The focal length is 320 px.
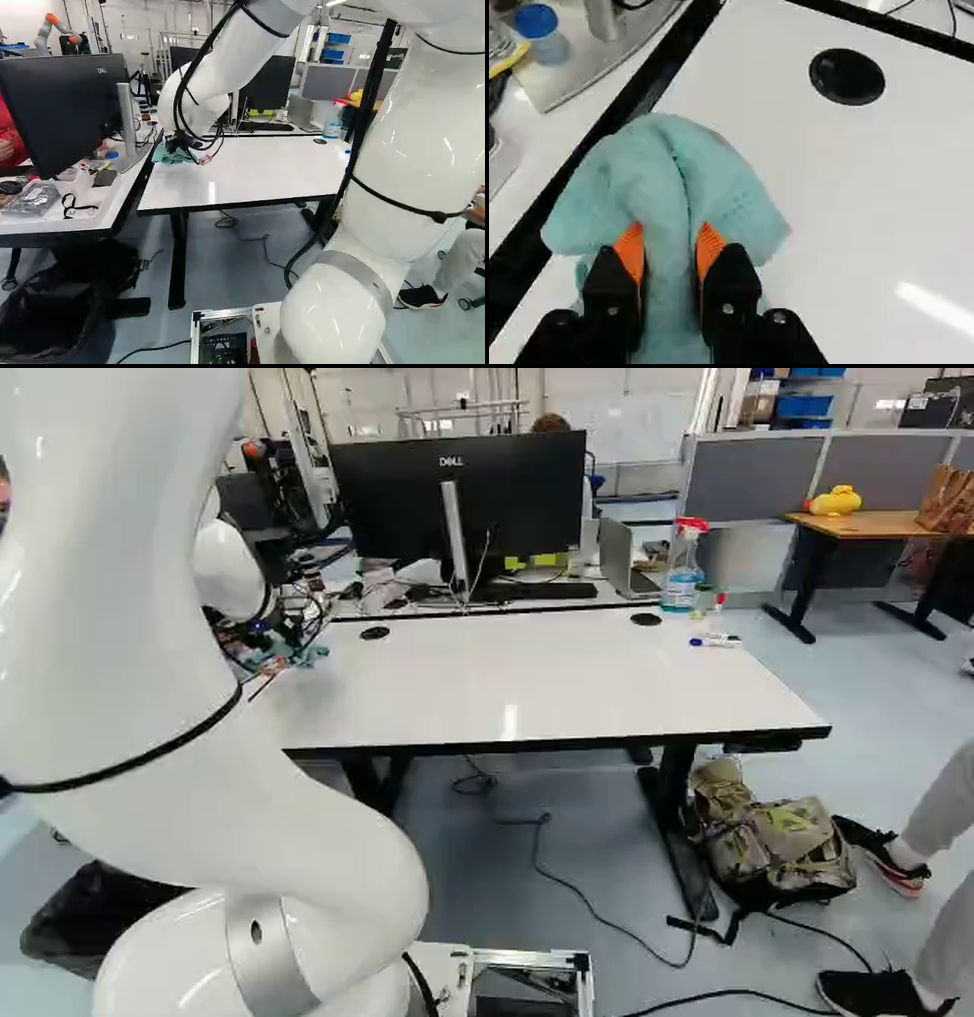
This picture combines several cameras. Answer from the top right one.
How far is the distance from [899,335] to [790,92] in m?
0.262

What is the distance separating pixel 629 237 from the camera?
0.126 metres

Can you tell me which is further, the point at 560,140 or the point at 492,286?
the point at 560,140

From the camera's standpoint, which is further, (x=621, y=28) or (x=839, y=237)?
(x=621, y=28)

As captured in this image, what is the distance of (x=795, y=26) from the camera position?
0.445 m

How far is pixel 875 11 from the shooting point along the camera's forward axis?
468 mm

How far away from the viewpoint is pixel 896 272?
1.072ft

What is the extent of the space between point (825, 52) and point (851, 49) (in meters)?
0.036

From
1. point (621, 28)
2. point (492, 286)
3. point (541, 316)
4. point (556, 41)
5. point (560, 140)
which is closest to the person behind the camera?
point (541, 316)

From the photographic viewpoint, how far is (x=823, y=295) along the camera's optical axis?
0.306m

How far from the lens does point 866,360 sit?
0.290 m

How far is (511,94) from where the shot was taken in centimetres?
38.2

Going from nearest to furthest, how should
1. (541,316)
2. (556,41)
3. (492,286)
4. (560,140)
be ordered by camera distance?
(541,316)
(492,286)
(560,140)
(556,41)

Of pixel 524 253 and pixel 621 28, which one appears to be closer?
pixel 524 253

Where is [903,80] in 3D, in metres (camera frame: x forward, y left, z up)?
(0.429, -0.200, 0.121)

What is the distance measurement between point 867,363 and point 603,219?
261mm

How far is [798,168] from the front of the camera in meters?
0.356

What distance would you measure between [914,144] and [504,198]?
453 millimetres

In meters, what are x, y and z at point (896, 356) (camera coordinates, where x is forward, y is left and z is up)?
(0.296, -0.132, -0.143)

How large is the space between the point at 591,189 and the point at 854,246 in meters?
0.268

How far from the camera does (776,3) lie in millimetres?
460

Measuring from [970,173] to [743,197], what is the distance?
33.4cm

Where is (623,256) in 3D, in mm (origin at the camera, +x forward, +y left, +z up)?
(118, 41, -28)
